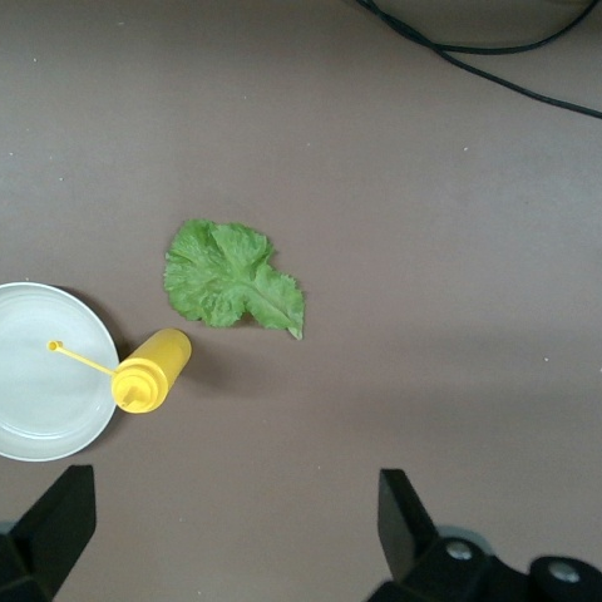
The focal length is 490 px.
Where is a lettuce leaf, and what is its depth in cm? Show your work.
Pixel: (230, 276)
Opposite edges: (164, 267), (298, 285)
Size in the image = √((298 - 164)² + (285 - 267)²) = 135 px
Actual size ≈ 14.7 cm
Depth = focal length · actual size / size in the image = 490 · 14.7 / 135 = 53.4 cm
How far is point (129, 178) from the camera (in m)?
0.517
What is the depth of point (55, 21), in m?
0.494
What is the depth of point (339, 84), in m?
0.500
